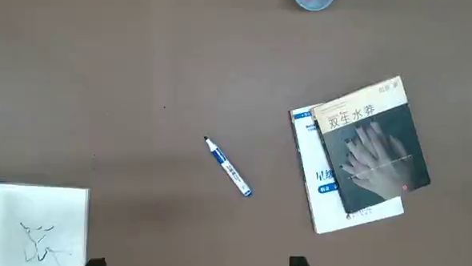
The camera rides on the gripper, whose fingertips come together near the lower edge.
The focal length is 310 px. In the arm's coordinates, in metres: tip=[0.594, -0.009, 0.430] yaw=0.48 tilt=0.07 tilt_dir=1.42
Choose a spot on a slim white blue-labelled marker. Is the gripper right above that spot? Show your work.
Slim white blue-labelled marker: at (215, 151)
Spot straight below the gripper: (205, 166)
Error right in the picture ≈ 0.019 m
Error up in the picture ≈ 0.028 m
Picture right, in the arm's axes = (cos(yaw), sin(yaw)) = (cos(0.48), sin(0.48)) = (0.887, 0.462)
Picture up, in the arm's axes = (-sin(yaw), cos(yaw)) = (-0.462, 0.887)
Move = error right × picture right + error up × picture up = 0.019 × (0.887, 0.462) + 0.028 × (-0.462, 0.887) = (0.004, 0.034) m
Target = tip + move = (0.594, -0.009) + (0.004, 0.034) = (0.598, 0.025) m
Length of the move = √(0.004² + 0.034²) = 0.034 m
Lined up (within 0.02 m)? 0.034 ≥ 0.02, so no
